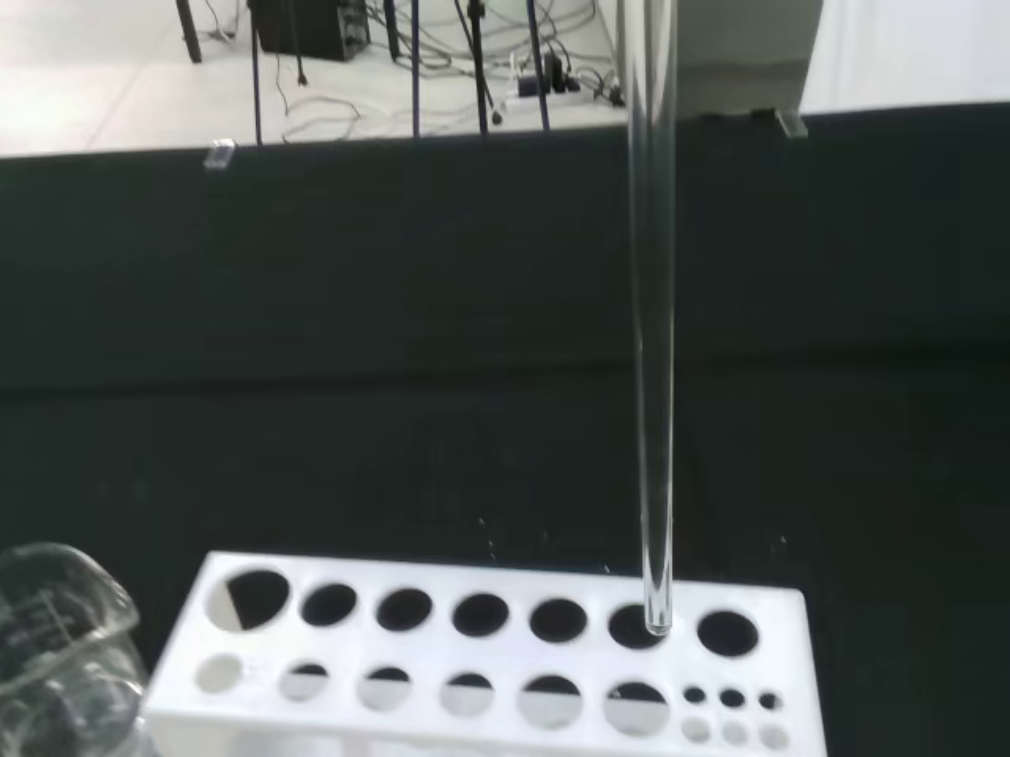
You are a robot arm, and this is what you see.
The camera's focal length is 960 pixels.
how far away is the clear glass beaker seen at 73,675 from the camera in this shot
14.0 inches.

